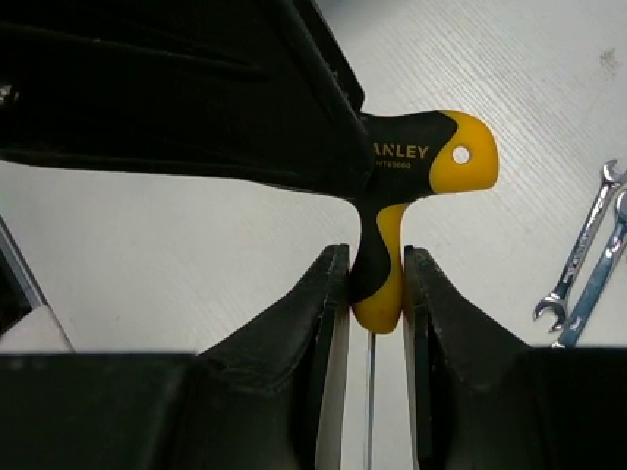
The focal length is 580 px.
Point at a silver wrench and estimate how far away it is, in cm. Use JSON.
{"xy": [610, 179], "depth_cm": 38.3}
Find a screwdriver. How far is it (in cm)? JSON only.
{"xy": [428, 151], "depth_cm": 13.4}
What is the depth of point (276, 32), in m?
0.109
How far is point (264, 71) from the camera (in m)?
0.113
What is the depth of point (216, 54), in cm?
10.9
